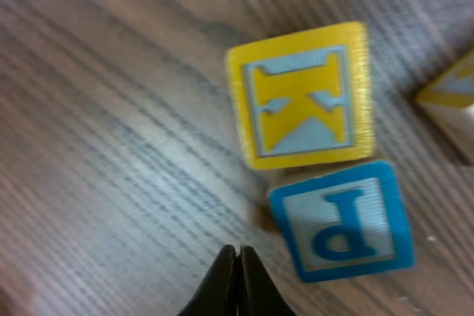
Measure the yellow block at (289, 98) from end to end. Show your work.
Real size ≈ 3.0 cm
Edge pixels: (235, 105), (370, 88)
Apparent size = √((370 - 235)² + (105 - 88)²) = 136 px
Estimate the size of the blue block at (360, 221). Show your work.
Real size ≈ 3.0 cm
Edge pixels: (287, 242), (404, 210)
Apparent size = √((404 - 287)² + (242 - 210)²) = 121 px
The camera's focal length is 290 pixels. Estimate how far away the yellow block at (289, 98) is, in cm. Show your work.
Distance = focal length × real size / apparent size = 290 × 3.0 / 136 = 6.4 cm
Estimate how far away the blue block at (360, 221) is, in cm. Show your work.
Distance = focal length × real size / apparent size = 290 × 3.0 / 121 = 7.2 cm
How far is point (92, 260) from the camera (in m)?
0.133
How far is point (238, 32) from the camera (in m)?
0.091
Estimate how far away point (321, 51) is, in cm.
6.0
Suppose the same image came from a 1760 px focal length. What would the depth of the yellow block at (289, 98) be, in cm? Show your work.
Distance = focal length × real size / apparent size = 1760 × 3.0 / 136 = 38.8 cm
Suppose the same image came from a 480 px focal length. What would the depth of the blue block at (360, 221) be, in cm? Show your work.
Distance = focal length × real size / apparent size = 480 × 3.0 / 121 = 11.9 cm
